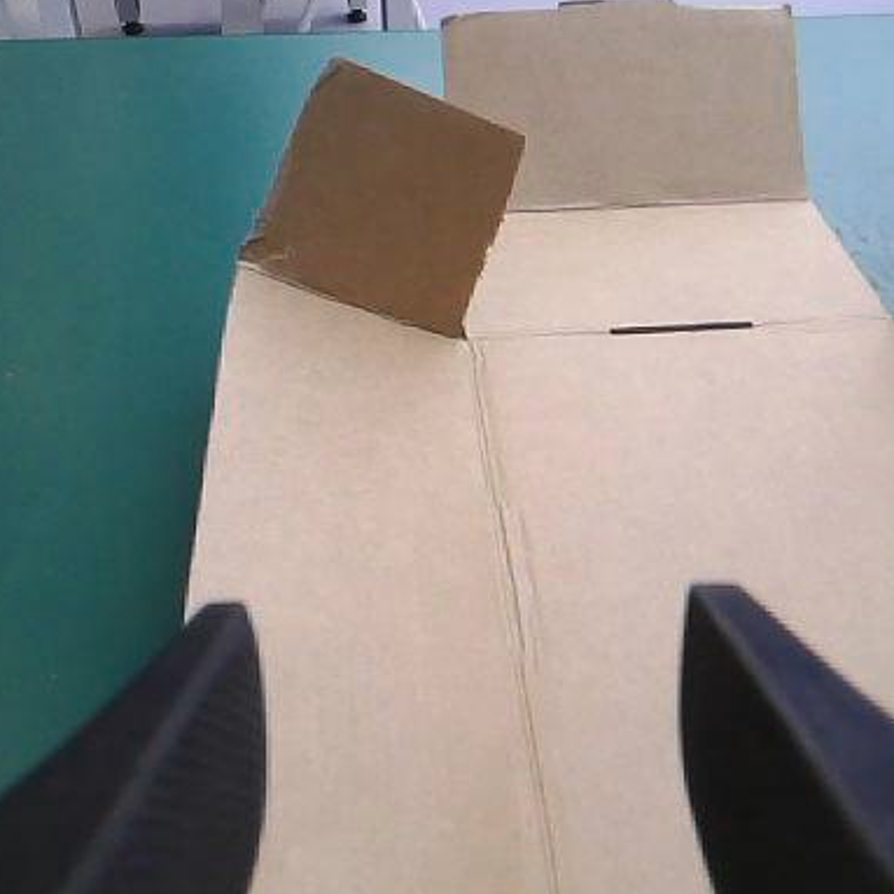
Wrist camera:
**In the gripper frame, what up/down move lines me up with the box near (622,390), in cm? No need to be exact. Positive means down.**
9

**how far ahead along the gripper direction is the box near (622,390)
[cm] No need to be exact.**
31

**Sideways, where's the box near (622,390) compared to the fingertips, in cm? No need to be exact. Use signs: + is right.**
6

